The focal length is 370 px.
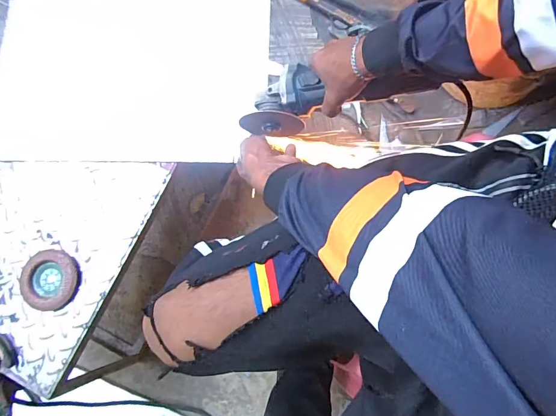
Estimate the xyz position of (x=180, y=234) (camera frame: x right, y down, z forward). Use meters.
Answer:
(-0.237, 0.065, 0.908)

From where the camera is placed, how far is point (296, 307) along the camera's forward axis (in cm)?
32.1

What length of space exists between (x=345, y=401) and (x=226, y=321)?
1.971 feet

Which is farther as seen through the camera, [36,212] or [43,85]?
[43,85]

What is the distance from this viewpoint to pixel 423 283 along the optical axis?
196 millimetres

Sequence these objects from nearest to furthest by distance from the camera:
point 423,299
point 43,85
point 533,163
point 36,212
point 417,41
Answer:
point 423,299 < point 533,163 < point 417,41 < point 36,212 < point 43,85

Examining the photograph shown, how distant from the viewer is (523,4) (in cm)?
32.7

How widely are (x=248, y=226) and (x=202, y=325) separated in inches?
22.12

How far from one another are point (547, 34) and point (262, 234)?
31.0 centimetres

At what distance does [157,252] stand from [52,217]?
31.1 cm

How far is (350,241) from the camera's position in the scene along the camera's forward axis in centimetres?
25.3

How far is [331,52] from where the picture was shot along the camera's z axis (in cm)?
48.4

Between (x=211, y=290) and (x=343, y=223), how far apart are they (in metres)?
0.147

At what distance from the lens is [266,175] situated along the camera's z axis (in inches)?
15.85

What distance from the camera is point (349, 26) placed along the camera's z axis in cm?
94.5

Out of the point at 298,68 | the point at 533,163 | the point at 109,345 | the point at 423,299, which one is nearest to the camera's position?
the point at 423,299

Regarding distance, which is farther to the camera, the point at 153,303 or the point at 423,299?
the point at 153,303

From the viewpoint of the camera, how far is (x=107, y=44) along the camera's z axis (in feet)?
2.392

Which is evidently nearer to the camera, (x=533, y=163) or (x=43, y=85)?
(x=533, y=163)

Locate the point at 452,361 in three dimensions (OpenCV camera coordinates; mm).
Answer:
(81, 71, 172)

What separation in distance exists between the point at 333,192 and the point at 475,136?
726mm

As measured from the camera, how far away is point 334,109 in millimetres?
528

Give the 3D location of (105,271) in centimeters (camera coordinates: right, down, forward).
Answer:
(-27.3, 10.0, 59.0)
